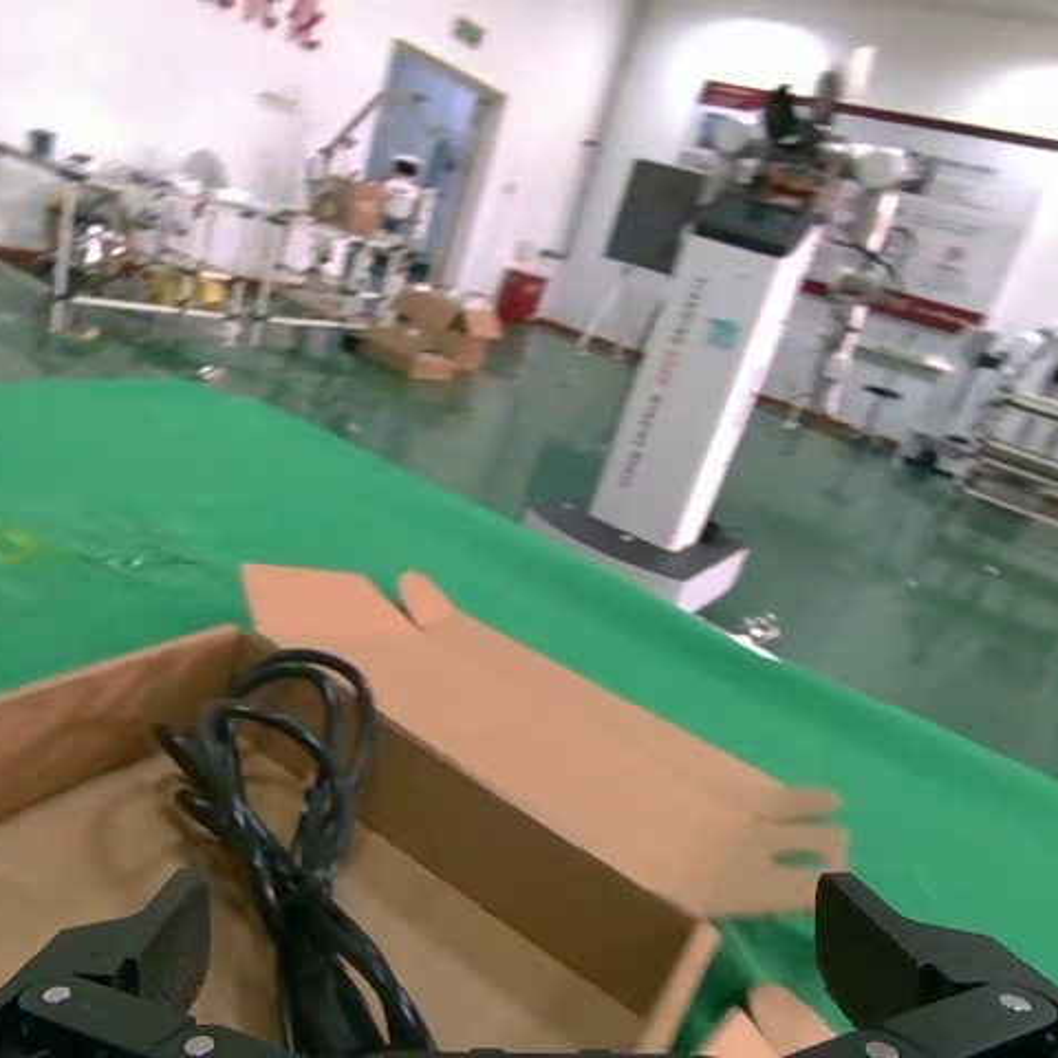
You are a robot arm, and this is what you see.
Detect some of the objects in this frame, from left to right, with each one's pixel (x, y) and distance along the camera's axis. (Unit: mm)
- black coiled cable: [338, 995]; 252 mm
- stacked cardboard box: [355, 208]; 4663 mm
- stacked cardboard box: [435, 336]; 5193 mm
- open brown cardboard box: [463, 331]; 5237 mm
- white robot pedestal: [710, 349]; 2280 mm
- black stool: [880, 393]; 5860 mm

